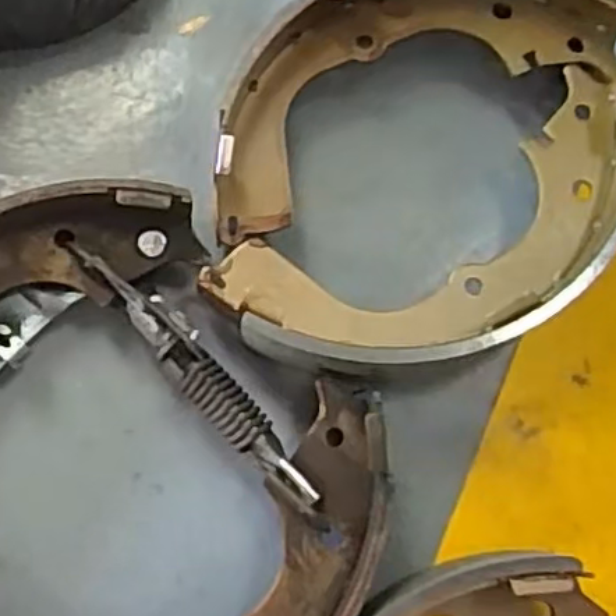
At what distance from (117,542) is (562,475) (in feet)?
0.711

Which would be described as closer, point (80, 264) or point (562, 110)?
point (80, 264)

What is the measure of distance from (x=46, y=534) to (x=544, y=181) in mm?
300

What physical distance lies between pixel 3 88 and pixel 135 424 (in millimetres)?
199

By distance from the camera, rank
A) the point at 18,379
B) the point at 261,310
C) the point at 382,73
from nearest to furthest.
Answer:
the point at 261,310, the point at 18,379, the point at 382,73

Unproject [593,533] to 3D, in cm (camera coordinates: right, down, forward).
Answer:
(13.4, 10.6, 42.8)

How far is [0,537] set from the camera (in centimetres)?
40.8

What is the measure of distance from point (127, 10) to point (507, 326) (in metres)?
0.271

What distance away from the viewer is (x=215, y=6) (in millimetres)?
477

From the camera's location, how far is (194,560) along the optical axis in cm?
41.5

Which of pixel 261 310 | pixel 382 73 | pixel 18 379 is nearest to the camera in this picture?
pixel 261 310

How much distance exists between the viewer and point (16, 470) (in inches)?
16.40

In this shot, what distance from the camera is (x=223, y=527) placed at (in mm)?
418

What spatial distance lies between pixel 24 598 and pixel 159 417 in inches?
4.05

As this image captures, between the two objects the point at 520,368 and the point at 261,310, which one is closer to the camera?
the point at 261,310

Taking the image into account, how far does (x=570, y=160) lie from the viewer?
1.453 ft

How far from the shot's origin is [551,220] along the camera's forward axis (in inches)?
17.22

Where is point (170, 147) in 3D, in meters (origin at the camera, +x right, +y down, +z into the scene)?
(-0.074, -0.087, 0.456)

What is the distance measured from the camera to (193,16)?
47.6 cm

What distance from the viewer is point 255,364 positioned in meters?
0.437

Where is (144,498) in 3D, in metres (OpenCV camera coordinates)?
(-0.080, 0.092, 0.420)

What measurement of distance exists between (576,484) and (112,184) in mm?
264
